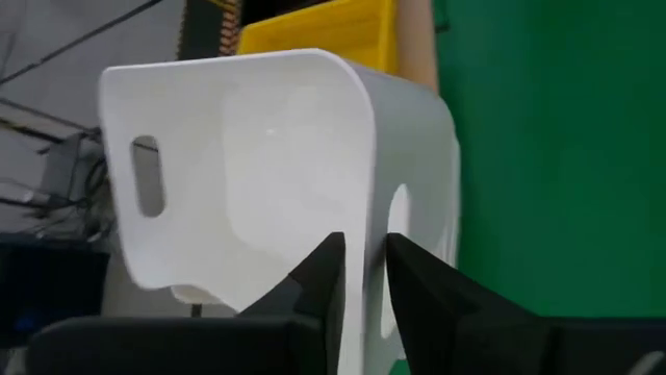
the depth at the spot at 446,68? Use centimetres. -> Close to 46.2 centimetres.
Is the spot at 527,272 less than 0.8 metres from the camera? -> Yes.
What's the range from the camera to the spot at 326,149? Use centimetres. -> Its depth is about 19.1 centimetres.
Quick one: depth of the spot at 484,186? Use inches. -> It's about 15.8 inches away.
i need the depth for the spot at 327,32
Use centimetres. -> Estimated at 31.5 centimetres.
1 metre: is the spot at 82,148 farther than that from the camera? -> Yes.
